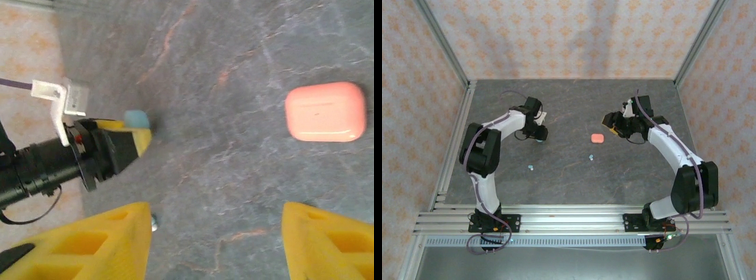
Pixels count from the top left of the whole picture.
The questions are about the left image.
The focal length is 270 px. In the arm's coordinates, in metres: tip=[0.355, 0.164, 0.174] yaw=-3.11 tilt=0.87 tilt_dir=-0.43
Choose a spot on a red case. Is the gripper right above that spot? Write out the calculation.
Red case: pixel (327, 112)
Spot straight below the gripper: (365, 146)
Error right in the picture ≈ -0.022 m
Error up in the picture ≈ 0.026 m
Picture right, in the arm's axes = (cos(yaw), sin(yaw)) = (cos(-3.11), sin(-3.11)) = (-1.000, -0.032)
Picture up, in the arm's axes = (-sin(yaw), cos(yaw)) = (0.032, -1.000)
Move = error right × picture right + error up × picture up = -0.022 × (-1.000, -0.032) + 0.026 × (0.032, -1.000) = (0.023, -0.025) m
Goal = tip + move = (0.355, 0.164) + (0.023, -0.025) = (0.378, 0.139) m
Length of the move = √(0.023² + (-0.025)²) = 0.034 m
Lined up (within 0.02 m)? 0.034 ≥ 0.02, so no
